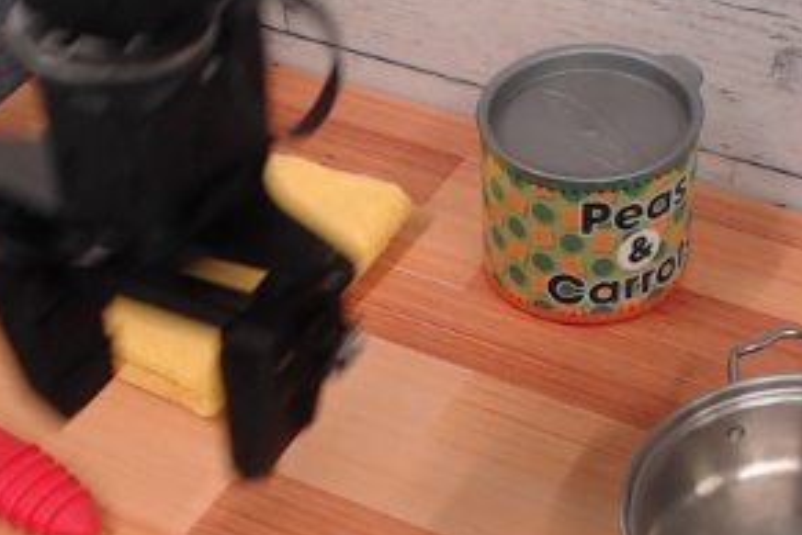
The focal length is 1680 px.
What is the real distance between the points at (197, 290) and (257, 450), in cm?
4.0
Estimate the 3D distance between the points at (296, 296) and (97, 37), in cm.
6.9
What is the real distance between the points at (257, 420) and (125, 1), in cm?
10.1
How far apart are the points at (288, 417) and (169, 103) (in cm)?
9.0
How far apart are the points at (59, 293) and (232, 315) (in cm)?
6.0
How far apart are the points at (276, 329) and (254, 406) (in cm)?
2.3
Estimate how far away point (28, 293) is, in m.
0.386
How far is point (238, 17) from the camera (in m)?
0.354
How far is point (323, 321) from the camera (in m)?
0.363
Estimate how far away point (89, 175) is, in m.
0.352
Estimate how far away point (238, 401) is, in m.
0.375
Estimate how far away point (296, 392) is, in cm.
40.1
